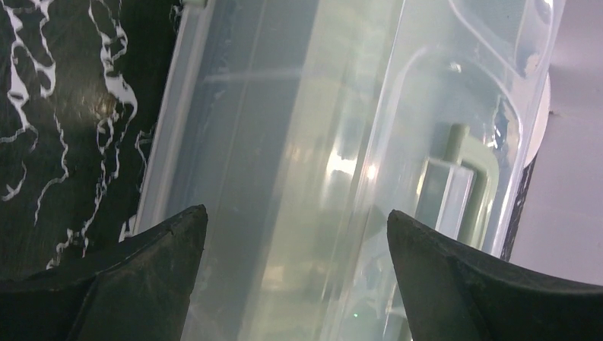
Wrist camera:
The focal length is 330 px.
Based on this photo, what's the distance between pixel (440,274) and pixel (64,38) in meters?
0.279 metres

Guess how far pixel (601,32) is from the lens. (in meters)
0.456 metres

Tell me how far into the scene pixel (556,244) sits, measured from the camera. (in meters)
0.807 metres

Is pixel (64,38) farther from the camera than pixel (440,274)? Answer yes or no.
yes

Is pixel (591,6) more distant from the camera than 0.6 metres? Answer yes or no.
no

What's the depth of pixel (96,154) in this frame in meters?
0.254 metres

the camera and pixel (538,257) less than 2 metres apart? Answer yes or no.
yes

